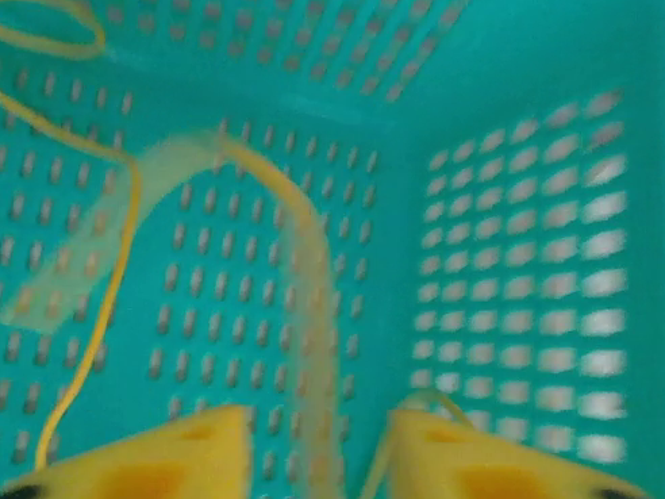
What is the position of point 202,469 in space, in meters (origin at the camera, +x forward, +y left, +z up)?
(0.069, 0.017, -0.029)

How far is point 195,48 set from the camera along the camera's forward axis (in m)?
0.188

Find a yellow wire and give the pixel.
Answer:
(123, 242)

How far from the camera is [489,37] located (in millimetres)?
174

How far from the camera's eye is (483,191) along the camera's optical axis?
18.7cm

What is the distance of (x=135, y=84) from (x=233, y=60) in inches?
1.43

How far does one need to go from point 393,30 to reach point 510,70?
41mm

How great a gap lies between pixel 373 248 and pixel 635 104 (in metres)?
0.102

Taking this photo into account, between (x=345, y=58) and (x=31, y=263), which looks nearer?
(x=31, y=263)

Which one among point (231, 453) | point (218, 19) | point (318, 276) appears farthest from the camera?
point (318, 276)

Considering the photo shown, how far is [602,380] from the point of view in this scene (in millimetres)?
138

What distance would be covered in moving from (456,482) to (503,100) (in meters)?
0.146

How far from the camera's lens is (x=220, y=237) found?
19.4cm

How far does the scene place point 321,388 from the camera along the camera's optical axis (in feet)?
0.653

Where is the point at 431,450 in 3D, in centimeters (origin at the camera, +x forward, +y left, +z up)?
(7.5, -1.4, -2.8)

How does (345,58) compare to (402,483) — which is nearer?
(402,483)

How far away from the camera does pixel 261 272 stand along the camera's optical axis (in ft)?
0.646

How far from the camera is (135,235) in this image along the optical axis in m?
0.183
